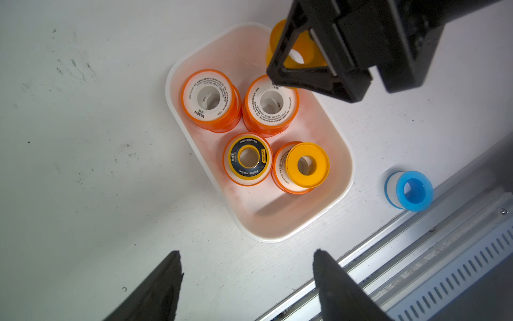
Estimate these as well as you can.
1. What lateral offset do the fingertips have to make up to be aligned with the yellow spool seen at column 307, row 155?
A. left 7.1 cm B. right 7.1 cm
B.
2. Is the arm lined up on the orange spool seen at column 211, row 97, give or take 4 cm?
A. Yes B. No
B.
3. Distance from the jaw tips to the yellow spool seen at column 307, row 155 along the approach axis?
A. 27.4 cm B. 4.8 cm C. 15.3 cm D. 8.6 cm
C.
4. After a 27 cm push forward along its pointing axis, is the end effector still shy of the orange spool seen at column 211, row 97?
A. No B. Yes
A.
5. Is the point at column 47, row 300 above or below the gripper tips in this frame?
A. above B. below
B.
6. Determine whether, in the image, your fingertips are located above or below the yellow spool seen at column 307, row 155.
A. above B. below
B.
